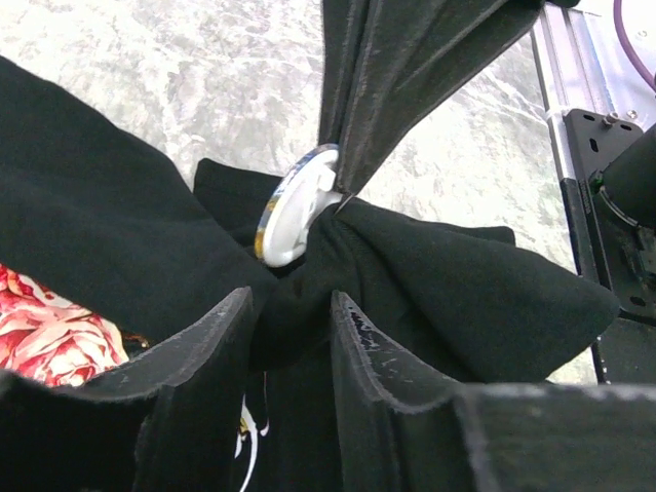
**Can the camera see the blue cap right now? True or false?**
False

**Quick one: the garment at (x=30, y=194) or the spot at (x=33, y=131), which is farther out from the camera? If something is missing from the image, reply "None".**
The spot at (x=33, y=131) is further away.

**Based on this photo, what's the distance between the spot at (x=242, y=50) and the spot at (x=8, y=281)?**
Somewhere around 252 mm.

